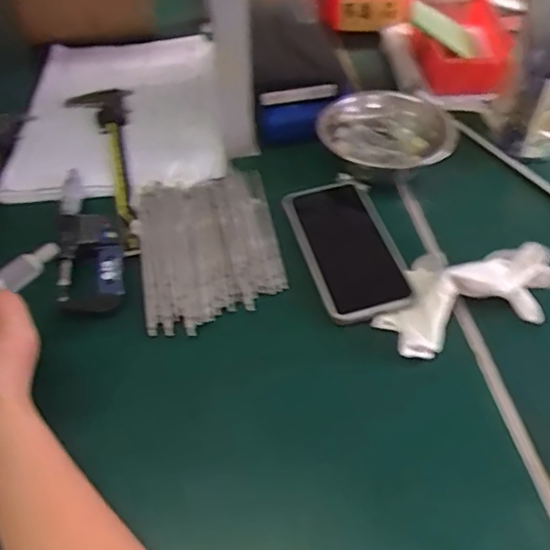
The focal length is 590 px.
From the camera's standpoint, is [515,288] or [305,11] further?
[305,11]

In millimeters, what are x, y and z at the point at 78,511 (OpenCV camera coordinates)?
(-108, 130, 321)

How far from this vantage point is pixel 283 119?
1.975ft

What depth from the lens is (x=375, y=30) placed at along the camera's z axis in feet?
2.52

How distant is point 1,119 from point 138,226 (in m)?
0.23

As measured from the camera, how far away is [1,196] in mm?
540

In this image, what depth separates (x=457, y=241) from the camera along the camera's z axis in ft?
1.89

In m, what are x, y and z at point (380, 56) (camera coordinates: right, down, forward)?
(0.137, -0.286, 0.765)

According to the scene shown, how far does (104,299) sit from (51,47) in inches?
14.98

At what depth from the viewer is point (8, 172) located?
21.50 inches

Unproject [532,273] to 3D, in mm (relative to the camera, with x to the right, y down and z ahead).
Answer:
(216, -2, 490)

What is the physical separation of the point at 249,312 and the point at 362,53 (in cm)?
44.0

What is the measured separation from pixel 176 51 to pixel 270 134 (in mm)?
187

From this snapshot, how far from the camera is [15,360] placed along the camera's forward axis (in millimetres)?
358

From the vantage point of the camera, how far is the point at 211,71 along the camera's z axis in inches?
26.20

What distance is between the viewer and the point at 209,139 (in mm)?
593

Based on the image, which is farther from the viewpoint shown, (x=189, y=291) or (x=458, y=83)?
(x=458, y=83)

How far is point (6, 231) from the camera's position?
0.58 m

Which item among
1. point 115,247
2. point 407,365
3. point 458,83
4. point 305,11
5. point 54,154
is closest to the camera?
point 407,365

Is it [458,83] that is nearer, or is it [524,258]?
[524,258]

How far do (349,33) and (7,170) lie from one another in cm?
46.3

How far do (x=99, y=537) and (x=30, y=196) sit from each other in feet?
1.12

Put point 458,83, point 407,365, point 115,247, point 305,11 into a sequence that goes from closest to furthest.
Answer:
point 407,365 → point 115,247 → point 458,83 → point 305,11
